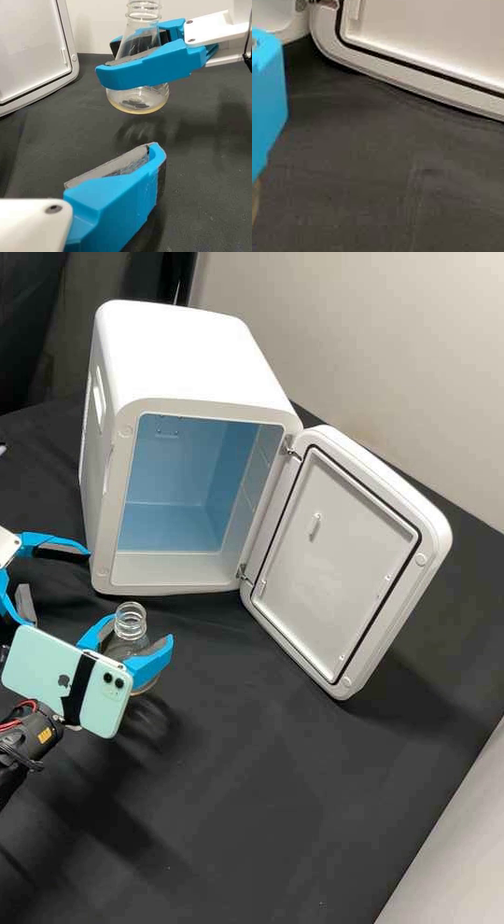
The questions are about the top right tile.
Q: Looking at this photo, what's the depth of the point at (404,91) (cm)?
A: around 46.1 centimeters
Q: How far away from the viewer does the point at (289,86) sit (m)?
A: around 0.440 meters
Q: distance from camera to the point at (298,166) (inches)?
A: around 14.2 inches
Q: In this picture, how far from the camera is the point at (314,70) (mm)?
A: around 467 millimeters
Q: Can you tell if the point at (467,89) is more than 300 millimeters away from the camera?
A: yes
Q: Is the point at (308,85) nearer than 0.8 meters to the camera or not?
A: yes
